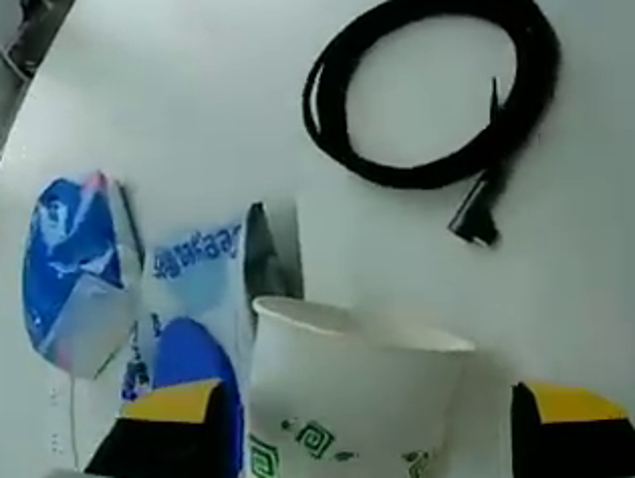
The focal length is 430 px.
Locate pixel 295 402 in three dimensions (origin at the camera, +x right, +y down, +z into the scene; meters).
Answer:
(-0.007, 0.044, 0.111)

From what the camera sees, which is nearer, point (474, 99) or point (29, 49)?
point (474, 99)

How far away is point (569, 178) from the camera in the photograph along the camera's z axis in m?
0.15

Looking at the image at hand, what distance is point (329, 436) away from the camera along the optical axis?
0.354 feet

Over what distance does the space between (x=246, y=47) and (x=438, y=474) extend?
0.32 m

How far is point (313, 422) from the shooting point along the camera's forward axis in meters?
0.11

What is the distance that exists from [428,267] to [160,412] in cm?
12.2

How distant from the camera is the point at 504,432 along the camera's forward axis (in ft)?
0.45

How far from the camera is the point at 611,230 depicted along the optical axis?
5.36 inches

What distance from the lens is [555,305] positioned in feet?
0.47

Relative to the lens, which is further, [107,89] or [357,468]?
[107,89]

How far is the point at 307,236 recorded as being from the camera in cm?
21.7

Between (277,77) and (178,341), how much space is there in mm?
181

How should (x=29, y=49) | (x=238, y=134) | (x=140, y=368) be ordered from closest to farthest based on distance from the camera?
(x=140, y=368)
(x=238, y=134)
(x=29, y=49)

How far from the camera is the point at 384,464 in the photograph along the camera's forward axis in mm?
109

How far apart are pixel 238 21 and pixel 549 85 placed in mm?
279

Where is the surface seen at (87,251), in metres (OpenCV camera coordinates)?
(-0.156, 0.012, 0.260)
